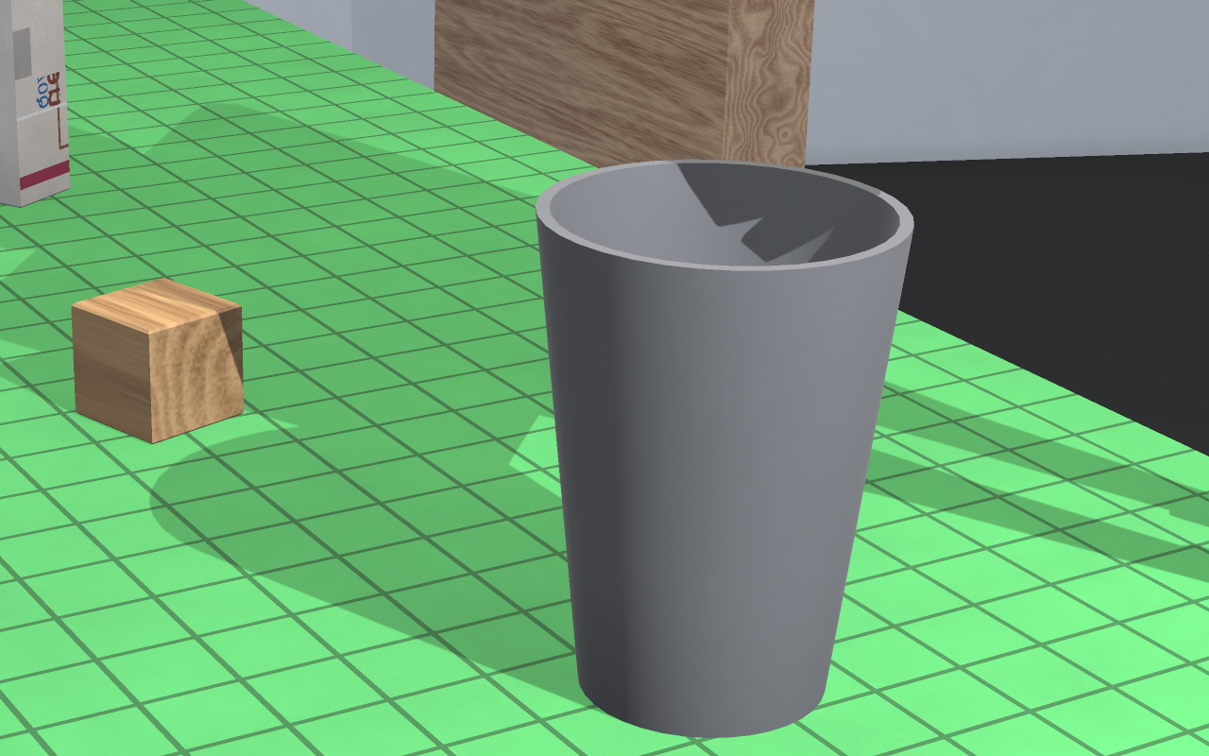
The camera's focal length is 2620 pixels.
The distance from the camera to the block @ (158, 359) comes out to 724 millimetres.
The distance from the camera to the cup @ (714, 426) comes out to 547 millimetres.
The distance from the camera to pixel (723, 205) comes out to 607 millimetres.
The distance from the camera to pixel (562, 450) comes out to 578 millimetres.
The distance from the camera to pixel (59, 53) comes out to 938 millimetres.
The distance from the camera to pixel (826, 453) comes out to 559 millimetres.
